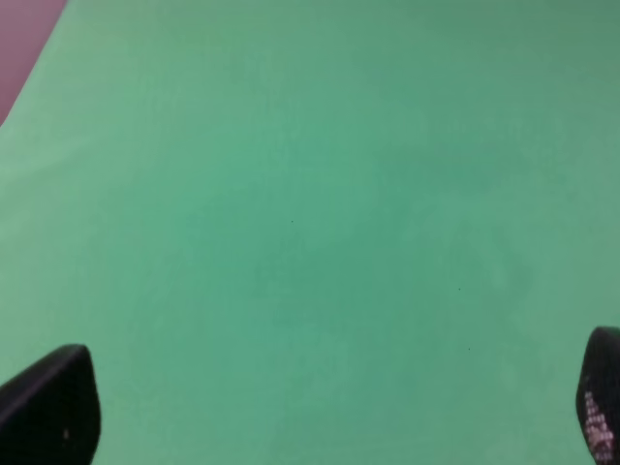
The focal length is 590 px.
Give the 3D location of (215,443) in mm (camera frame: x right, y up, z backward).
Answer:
(-52, -119, -331)

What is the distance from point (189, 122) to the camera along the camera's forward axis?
0.450m

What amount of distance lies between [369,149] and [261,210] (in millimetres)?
99

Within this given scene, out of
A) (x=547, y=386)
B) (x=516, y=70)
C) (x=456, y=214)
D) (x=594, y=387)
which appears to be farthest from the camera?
(x=516, y=70)

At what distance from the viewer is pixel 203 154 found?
43.5cm

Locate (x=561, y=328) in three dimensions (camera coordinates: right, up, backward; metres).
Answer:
(0.161, -0.064, -0.379)

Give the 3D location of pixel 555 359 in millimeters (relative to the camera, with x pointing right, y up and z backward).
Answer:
(153, -81, -369)

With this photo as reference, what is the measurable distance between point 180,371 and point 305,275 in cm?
9.9

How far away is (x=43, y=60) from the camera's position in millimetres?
474

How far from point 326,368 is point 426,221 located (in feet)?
0.426

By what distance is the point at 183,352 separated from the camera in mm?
357

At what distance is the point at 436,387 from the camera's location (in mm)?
355

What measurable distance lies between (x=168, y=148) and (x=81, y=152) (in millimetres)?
61

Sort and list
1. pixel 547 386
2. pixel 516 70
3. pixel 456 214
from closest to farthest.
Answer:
1. pixel 547 386
2. pixel 456 214
3. pixel 516 70

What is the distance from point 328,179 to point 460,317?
13.4 cm

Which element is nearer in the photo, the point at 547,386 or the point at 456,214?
the point at 547,386

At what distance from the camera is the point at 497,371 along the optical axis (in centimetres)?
36.3

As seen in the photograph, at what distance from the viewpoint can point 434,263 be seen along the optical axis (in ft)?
1.310

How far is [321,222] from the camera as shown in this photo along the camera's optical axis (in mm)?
411

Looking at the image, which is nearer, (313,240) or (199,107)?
(313,240)

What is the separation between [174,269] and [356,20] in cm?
28.1

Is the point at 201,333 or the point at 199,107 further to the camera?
the point at 199,107

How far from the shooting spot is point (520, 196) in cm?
43.2
